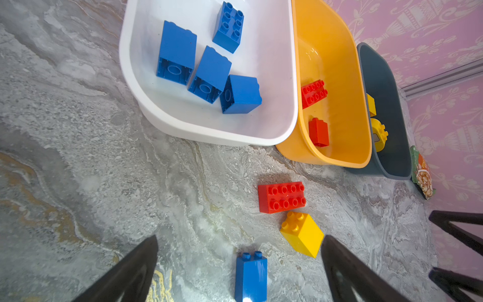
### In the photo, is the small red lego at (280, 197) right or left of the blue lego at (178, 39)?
right

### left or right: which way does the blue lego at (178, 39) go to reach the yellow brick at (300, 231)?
right

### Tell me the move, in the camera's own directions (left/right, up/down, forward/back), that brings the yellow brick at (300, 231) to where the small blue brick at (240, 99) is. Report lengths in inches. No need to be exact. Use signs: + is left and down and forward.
[3, -6, -1]

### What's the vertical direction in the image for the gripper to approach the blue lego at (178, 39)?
up

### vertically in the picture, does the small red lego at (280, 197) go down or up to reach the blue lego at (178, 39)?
up

